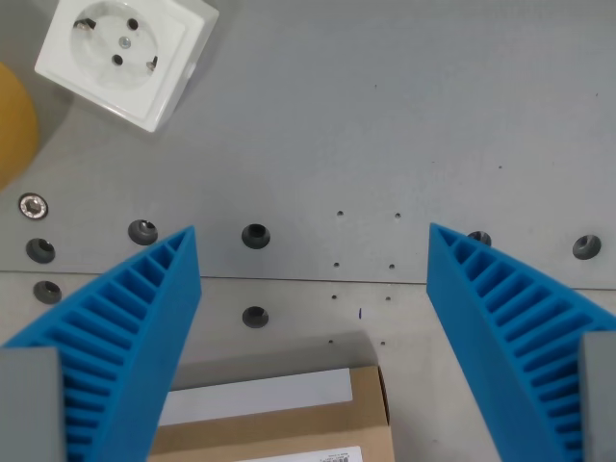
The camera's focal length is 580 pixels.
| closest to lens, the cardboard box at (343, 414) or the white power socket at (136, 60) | the white power socket |
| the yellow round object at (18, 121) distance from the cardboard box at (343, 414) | 25.4 centimetres |
